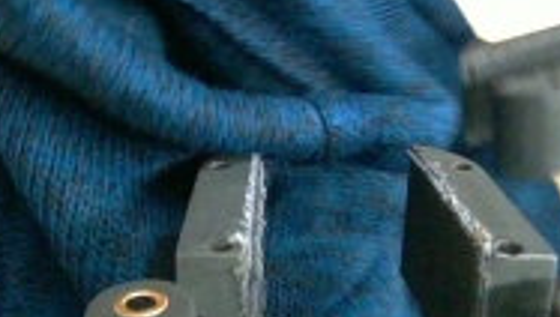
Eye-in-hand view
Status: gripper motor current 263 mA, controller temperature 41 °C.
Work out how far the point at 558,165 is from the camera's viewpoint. approx. 5.4 inches
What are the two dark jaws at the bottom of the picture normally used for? They are used to grasp and hold objects.
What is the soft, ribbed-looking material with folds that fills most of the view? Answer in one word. Fabric
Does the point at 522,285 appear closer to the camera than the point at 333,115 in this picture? yes
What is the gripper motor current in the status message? 263 mA
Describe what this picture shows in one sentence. Two dark gripper jaws with rough grey inner edges are positioned in front of a folded blue knitted fabric.
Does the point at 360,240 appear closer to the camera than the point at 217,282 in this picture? no
